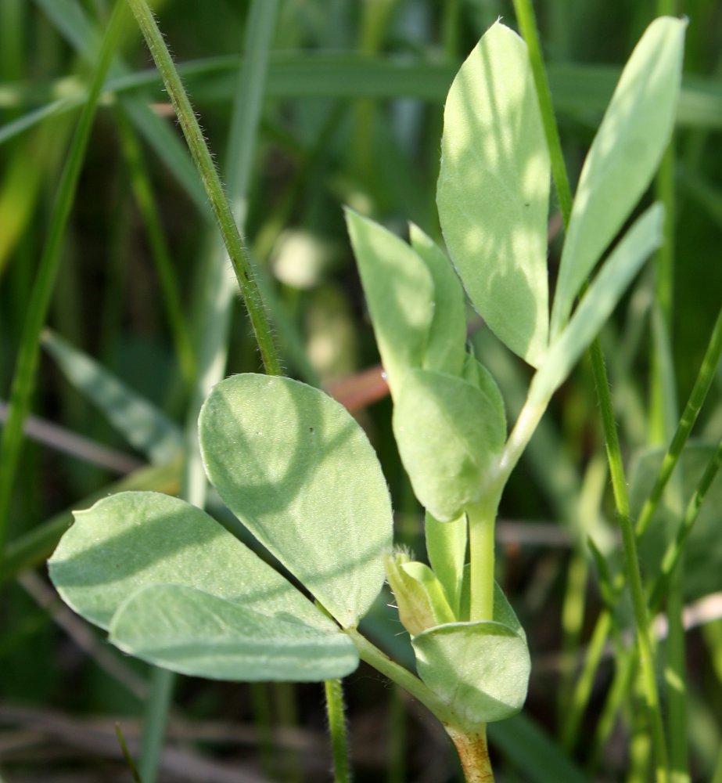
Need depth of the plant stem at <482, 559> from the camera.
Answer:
8.0 cm
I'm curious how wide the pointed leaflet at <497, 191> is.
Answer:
0.6 cm
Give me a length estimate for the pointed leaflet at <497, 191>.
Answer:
1.7 cm
